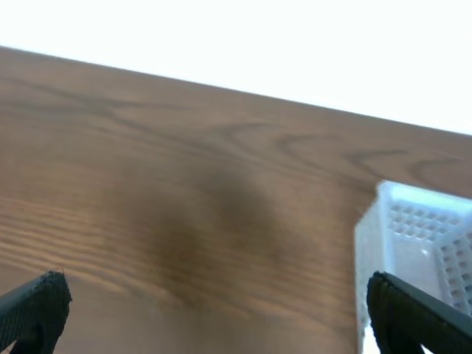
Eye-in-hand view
How far across, left or right, is the white container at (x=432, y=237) from the jaws?
Probably 26.6 centimetres right.
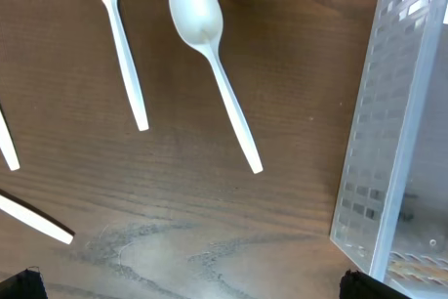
How far across, left or right, is the white container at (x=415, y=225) from the jaws?
Probably 19.6 centimetres right.
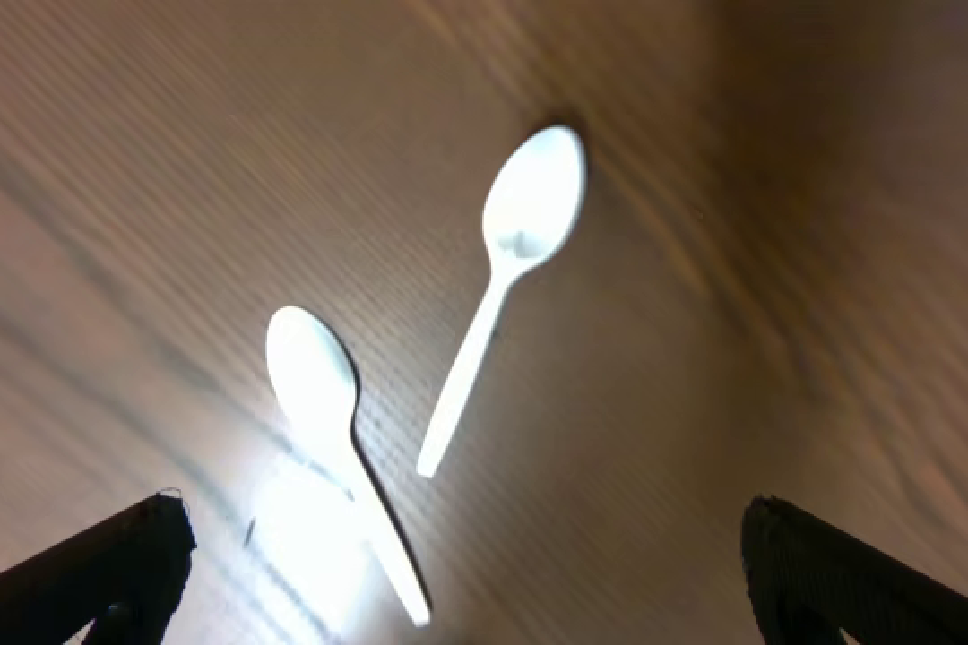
How far across, left or right, is the white plastic spoon at (x=533, y=206) from the jaws?
Probably 3.2 centimetres right.
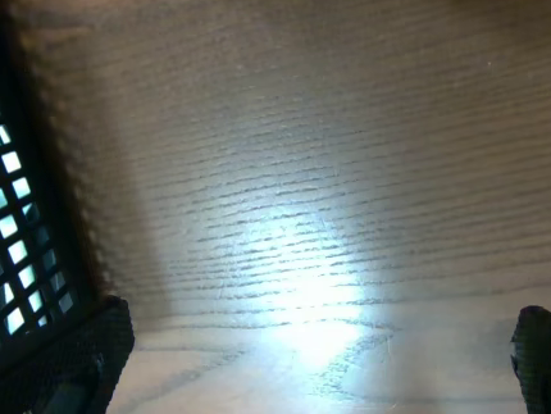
How far across, left or right, is the black basket at (x=5, y=296) from the jaws?
Probably 12.8 centimetres left.
